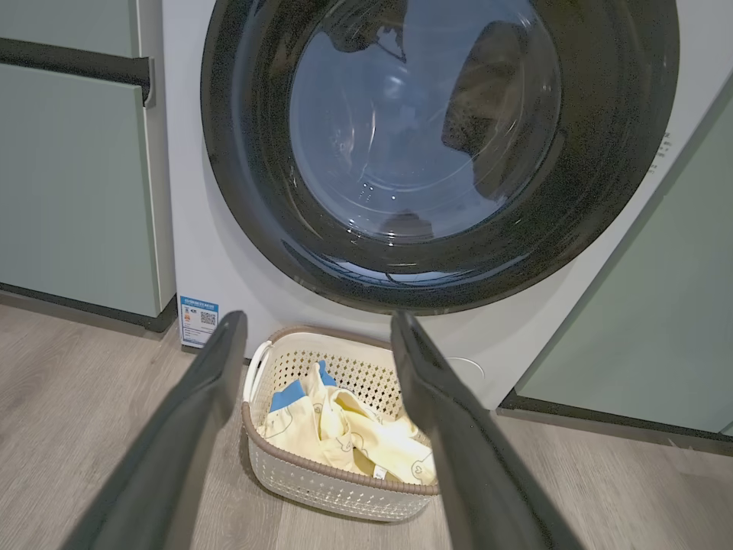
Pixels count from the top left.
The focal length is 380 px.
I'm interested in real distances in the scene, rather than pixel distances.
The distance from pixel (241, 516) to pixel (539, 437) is 54.4cm.
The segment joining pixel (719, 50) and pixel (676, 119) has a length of 7.1cm.
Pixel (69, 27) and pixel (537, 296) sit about 68.7cm from each other.
